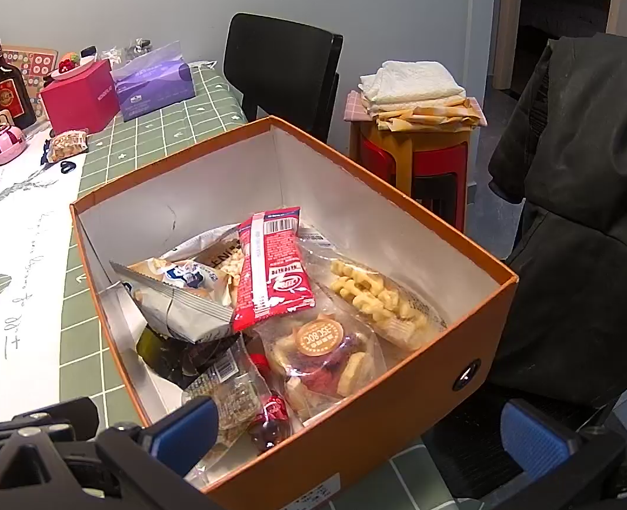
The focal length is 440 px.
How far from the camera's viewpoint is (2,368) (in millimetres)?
367

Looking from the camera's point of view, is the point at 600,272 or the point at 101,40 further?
the point at 101,40

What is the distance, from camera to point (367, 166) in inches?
43.75

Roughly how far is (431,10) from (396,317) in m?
1.205

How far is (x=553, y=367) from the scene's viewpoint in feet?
1.885

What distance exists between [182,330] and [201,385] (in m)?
0.044

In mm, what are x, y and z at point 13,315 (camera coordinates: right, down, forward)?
(-351, 59, 422)

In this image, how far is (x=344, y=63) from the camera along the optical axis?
119.3 centimetres

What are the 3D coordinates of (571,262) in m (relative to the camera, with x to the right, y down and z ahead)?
(0.331, 0.004, 0.501)

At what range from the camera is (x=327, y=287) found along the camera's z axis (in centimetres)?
32.0

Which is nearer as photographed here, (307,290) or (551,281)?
(307,290)

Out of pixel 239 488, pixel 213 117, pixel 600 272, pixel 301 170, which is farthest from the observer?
pixel 213 117

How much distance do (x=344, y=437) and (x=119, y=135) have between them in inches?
28.41

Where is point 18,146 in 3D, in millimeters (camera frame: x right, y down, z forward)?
(-631, -242, 766)

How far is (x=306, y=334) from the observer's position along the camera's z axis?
11.45 inches

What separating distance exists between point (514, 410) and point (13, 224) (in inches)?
27.68

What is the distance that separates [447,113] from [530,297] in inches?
21.23

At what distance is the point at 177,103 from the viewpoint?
805mm

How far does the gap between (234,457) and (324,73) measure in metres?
0.546

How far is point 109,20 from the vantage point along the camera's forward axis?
2.914 feet

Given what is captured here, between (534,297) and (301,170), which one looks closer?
(301,170)

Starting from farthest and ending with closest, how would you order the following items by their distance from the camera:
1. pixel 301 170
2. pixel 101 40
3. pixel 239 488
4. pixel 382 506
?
pixel 101 40, pixel 301 170, pixel 382 506, pixel 239 488

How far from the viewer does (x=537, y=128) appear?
656mm
